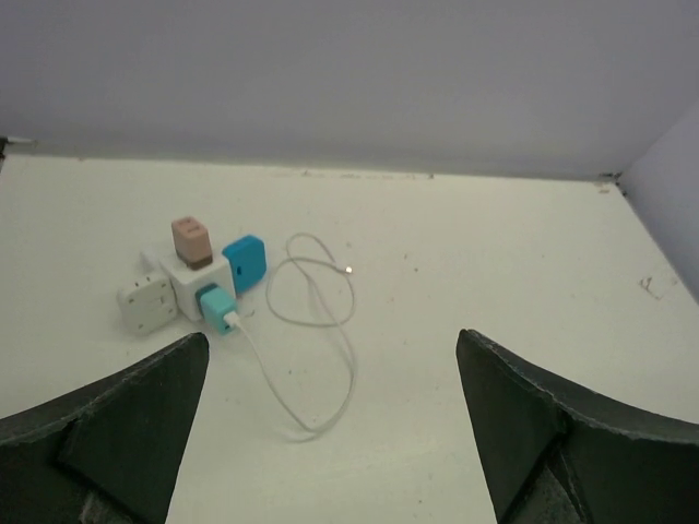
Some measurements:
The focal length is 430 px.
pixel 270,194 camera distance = 658 millimetres
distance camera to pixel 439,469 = 489 millimetres
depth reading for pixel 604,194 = 880 millimetres
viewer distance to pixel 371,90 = 653 millimetres
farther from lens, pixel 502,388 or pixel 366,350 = pixel 366,350
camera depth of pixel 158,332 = 498 millimetres
